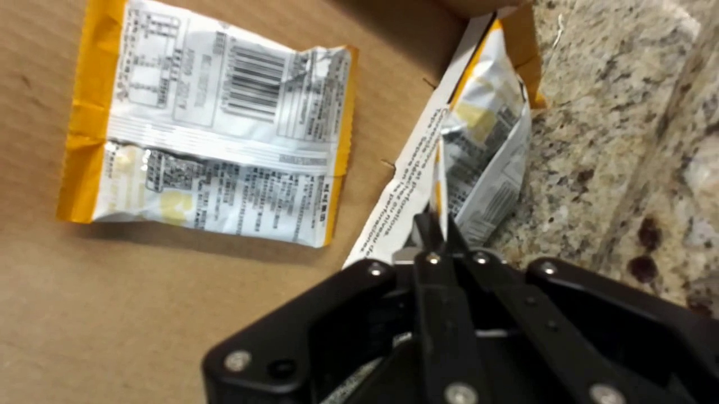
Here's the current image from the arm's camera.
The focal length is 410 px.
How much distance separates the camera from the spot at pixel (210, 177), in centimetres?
16.1 centimetres
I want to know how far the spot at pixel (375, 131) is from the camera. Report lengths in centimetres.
20.1 centimetres
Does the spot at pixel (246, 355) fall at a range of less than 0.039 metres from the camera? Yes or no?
no
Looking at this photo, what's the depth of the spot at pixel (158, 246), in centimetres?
18.2 centimetres
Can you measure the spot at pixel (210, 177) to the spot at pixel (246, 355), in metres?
0.093 metres
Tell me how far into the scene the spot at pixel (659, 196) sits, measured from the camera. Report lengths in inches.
5.4 inches
